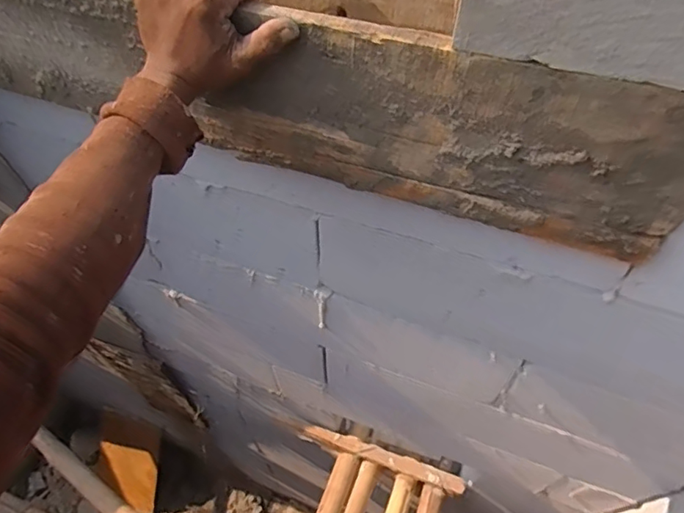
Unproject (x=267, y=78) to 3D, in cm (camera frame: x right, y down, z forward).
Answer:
(-6.4, -15.0, 42.9)

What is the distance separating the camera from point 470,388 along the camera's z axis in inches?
34.44

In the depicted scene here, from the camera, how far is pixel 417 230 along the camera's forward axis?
0.577m

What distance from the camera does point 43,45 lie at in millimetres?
494

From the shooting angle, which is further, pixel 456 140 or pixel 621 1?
pixel 456 140

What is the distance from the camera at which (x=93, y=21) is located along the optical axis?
0.439 metres

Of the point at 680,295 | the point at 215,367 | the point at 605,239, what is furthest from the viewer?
the point at 215,367

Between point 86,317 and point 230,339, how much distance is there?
801mm

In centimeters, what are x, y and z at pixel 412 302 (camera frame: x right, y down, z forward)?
(9.1, 5.9, 72.1)

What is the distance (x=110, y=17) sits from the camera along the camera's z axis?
42.9 cm

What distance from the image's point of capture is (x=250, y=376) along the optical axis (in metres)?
1.314

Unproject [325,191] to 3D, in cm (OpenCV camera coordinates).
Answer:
(-2.0, -7.1, 56.6)

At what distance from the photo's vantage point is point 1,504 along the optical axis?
120.3 cm

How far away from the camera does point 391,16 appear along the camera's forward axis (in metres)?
0.458

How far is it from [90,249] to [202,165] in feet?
1.003

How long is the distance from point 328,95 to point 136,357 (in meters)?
1.288

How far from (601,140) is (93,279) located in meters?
0.365

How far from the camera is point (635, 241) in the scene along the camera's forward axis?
0.453m

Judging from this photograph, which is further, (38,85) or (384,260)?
(384,260)

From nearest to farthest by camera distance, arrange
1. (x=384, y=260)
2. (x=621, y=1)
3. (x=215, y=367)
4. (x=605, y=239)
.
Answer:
1. (x=621, y=1)
2. (x=605, y=239)
3. (x=384, y=260)
4. (x=215, y=367)

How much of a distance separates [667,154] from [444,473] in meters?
1.189

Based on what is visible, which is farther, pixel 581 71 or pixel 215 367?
pixel 215 367

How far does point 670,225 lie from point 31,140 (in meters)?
0.784
